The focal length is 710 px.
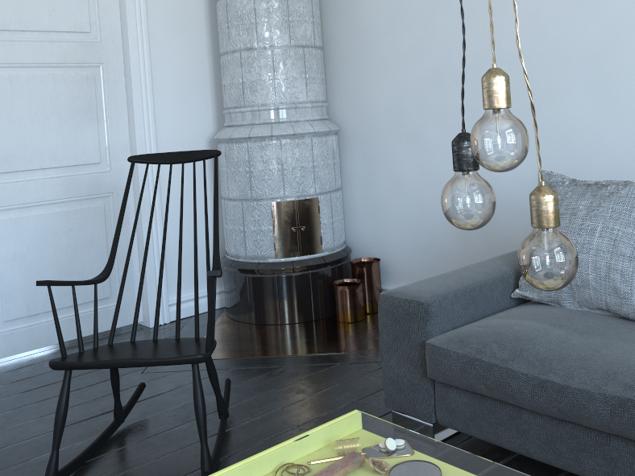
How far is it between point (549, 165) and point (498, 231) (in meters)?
0.44

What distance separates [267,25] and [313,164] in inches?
31.7

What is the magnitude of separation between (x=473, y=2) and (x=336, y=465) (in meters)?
8.76

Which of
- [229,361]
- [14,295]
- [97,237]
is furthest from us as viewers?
[97,237]

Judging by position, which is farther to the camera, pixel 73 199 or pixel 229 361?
pixel 73 199

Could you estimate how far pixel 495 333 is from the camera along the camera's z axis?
7.51 feet

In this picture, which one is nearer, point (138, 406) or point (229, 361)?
point (138, 406)

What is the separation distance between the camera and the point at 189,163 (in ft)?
13.7

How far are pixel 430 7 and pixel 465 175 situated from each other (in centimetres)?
283

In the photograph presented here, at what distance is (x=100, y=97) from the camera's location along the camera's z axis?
12.6ft

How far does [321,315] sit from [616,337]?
2.01 metres

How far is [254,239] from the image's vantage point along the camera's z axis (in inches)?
155

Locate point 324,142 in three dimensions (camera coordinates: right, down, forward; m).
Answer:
(0.04, -0.53, 3.94)

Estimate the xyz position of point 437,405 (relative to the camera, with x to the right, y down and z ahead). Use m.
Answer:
(0.39, 0.53, 2.40)

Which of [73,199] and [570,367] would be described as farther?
[73,199]

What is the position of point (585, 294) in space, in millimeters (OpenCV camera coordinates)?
(885, 182, 2399)

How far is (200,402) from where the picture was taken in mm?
2300

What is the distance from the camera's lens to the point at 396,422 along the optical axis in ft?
8.47

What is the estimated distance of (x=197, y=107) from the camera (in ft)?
13.7

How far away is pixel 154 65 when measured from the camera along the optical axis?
3970mm

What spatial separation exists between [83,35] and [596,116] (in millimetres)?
2647

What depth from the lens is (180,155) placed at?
9.63 ft

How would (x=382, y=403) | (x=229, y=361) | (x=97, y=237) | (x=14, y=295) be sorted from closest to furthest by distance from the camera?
(x=382, y=403)
(x=229, y=361)
(x=14, y=295)
(x=97, y=237)
